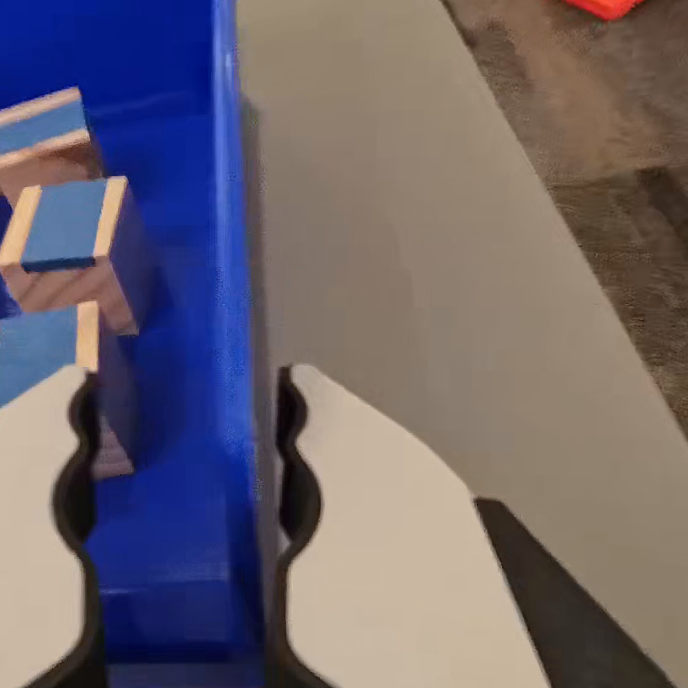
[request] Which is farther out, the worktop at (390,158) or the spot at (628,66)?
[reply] spot at (628,66)
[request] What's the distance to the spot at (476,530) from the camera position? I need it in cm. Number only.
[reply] 9.2
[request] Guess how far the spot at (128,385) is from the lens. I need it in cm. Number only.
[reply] 20.4
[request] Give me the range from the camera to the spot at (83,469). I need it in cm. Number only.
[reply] 9.3
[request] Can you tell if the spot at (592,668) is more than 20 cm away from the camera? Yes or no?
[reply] no
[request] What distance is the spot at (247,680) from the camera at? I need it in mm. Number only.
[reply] 129
